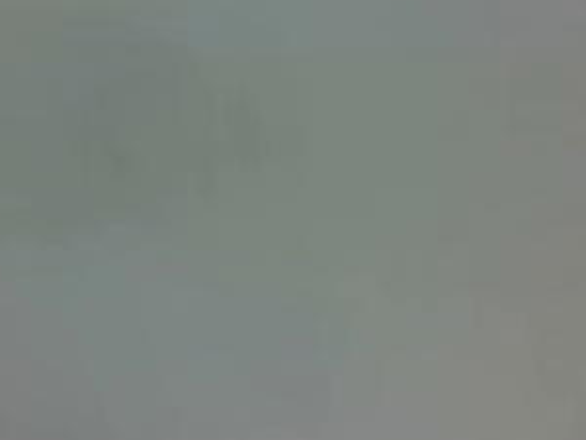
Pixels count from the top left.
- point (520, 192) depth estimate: 440 millimeters.
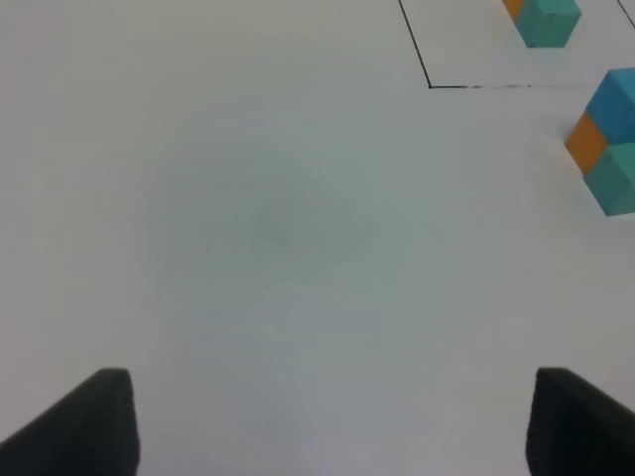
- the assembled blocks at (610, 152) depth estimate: 451 millimeters.
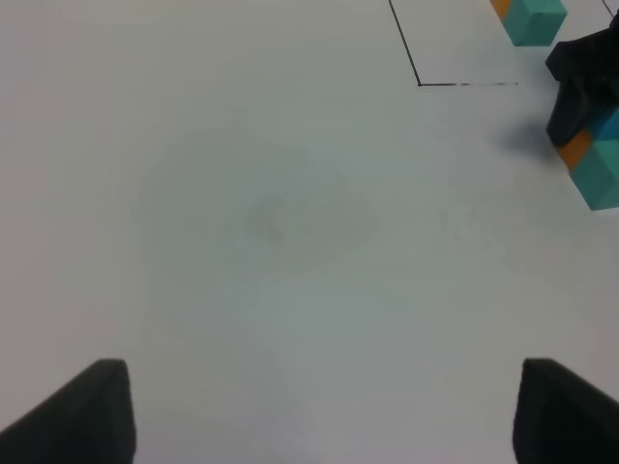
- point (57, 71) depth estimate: 483 millimeters.
